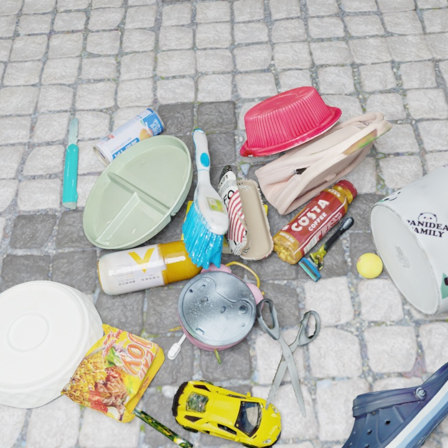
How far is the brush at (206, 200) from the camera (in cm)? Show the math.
Edge pixels: (205, 135), (192, 263)
Real size across the line of sight ≈ 21.2 cm
Apparent size = √((205 - 192)² + (263 - 135)²) = 129 px
Focal length ≈ 570 px
Distance from the camera = focal length · real size / apparent size = 570 · 21.2 / 129 = 93.7 cm
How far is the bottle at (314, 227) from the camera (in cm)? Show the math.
Edge pixels: (278, 256), (352, 183)
Real size across the line of sight ≈ 17.4 cm
Apparent size = √((352 - 278)² + (256 - 183)²) = 104 px
Distance from the camera = focal length · real size / apparent size = 570 · 17.4 / 104 = 95.4 cm
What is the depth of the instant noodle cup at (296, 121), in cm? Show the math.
Edge pixels: (239, 151), (341, 110)
Real size across the line of sight ≈ 19.4 cm
Apparent size = √((341 - 239)² + (151 - 110)²) = 110 px
Distance from the camera = focal length · real size / apparent size = 570 · 19.4 / 110 = 100.5 cm
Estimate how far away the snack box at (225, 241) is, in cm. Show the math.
Edge pixels: (185, 213), (267, 216)
Real size across the line of sight ≈ 14.0 cm
Apparent size = √((267 - 185)² + (216 - 213)²) = 82 px
Distance from the camera = focal length · real size / apparent size = 570 · 14.0 / 82 = 97.3 cm
